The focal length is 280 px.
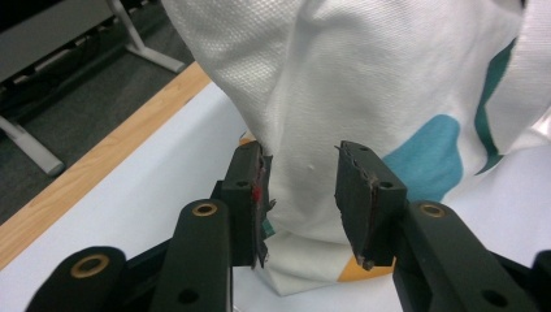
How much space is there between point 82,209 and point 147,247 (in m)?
0.100

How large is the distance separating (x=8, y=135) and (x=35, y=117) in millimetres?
140

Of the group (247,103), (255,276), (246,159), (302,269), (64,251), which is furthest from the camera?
(64,251)

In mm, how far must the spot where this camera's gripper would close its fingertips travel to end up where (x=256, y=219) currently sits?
36

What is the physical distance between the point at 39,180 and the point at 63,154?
0.457 ft

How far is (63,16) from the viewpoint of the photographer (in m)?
1.327

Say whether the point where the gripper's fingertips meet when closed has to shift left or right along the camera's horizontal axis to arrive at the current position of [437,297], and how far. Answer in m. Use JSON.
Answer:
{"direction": "right", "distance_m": 0.021}

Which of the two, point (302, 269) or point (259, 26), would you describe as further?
point (302, 269)

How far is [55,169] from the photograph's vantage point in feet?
3.856

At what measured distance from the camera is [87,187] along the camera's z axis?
0.353 meters

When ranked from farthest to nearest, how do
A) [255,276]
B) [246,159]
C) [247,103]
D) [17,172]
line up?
[17,172]
[255,276]
[247,103]
[246,159]

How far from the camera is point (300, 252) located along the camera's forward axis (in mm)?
225

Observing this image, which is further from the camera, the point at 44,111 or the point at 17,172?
the point at 44,111

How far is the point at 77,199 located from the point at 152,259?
1.167 feet

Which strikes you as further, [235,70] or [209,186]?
[209,186]

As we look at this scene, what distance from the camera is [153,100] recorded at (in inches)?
17.24

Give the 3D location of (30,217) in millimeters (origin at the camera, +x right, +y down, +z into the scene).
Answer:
(-296, 74, 337)

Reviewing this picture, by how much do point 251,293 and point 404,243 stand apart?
19.7cm

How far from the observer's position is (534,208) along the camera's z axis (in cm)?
24.8

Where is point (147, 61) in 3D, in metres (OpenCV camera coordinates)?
(-0.732, -0.540, 1.603)

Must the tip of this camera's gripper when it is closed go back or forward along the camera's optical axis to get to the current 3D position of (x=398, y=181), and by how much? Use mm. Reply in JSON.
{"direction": "back", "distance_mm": 32}

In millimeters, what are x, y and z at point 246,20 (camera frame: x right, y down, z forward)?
(-10, -48, 99)

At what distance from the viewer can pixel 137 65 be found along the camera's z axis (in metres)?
1.592

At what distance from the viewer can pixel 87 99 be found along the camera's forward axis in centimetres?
147.0

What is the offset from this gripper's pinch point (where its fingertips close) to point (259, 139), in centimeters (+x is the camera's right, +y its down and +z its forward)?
(-1.7, -0.9, 0.8)

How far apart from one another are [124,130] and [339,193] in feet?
1.271

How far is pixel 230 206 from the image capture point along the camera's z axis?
78 mm
